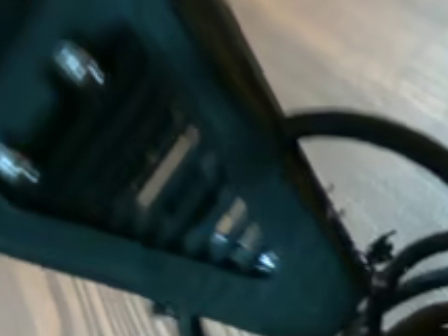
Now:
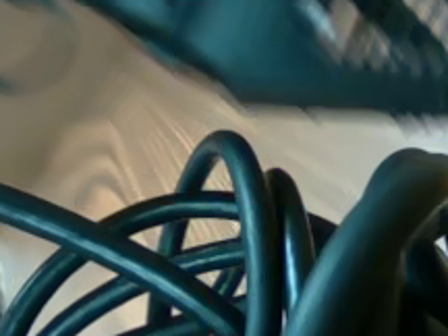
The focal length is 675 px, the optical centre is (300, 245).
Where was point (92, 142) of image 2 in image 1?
out of view
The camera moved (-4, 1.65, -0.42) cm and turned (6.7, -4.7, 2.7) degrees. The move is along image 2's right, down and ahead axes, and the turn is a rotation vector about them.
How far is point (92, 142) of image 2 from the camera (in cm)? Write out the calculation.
In image 1: out of view, so can't triangulate
Depth ≈ 78.2 cm
